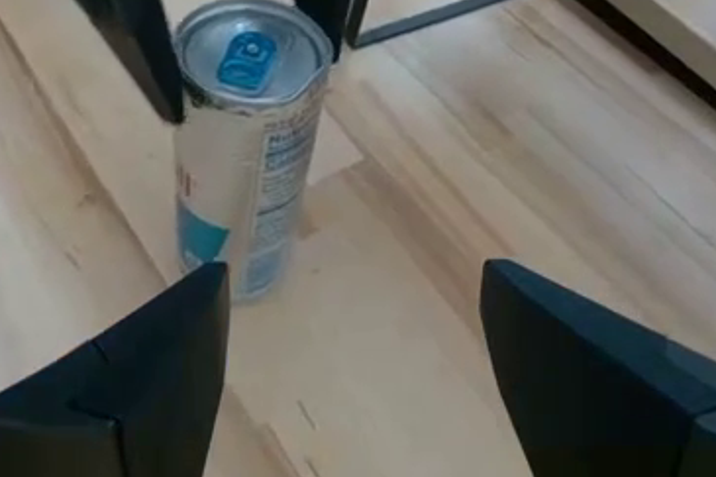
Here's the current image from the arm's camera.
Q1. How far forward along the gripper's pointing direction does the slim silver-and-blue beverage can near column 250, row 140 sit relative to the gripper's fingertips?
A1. 0.100 metres

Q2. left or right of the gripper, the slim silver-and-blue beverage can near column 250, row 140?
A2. Left

